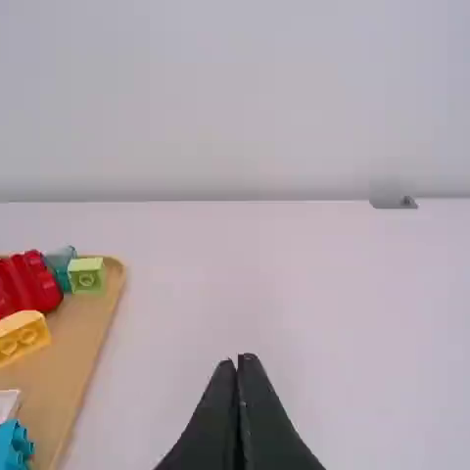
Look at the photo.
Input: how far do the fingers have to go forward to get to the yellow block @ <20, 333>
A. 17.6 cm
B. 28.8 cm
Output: A
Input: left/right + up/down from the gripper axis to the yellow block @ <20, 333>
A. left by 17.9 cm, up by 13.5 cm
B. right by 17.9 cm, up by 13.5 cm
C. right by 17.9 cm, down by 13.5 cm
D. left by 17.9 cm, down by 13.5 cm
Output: D
